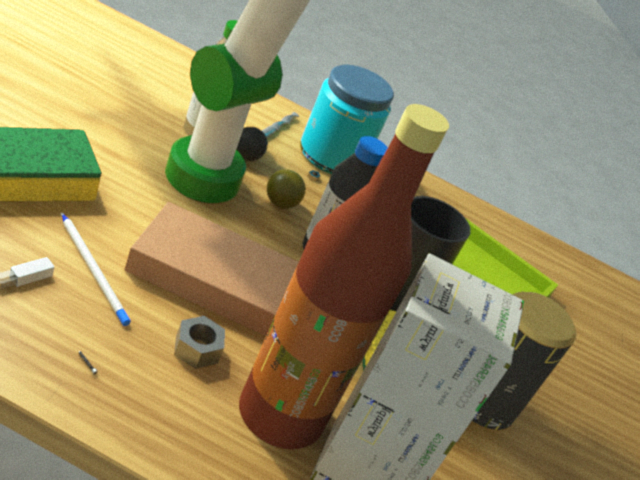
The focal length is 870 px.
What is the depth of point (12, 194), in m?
0.807
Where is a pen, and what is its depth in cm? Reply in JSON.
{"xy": [96, 271], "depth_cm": 77.2}
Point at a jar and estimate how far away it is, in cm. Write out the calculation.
Position in the image: (345, 115)
Endpoints: (327, 171), (367, 70)
Size in pixels = sqrt((367 - 327)^2 + (171 - 70)^2) = 109 px
Real size ≈ 12.8 cm
Distance from the camera = focal length * real size / size in pixels = 870 * 12.8 / 109 = 102.2 cm
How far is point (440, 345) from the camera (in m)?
0.574
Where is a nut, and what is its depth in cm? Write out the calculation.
Position in the image: (197, 350)
Endpoints: (191, 366), (207, 319)
Size in pixels = sqrt((207 - 191)^2 + (366 - 319)^2) = 50 px
Real size ≈ 4.4 cm
Distance from the camera = focal length * real size / size in pixels = 870 * 4.4 / 50 = 76.6 cm
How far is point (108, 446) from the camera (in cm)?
64.9
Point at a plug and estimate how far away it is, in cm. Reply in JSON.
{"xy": [27, 273], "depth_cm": 73.6}
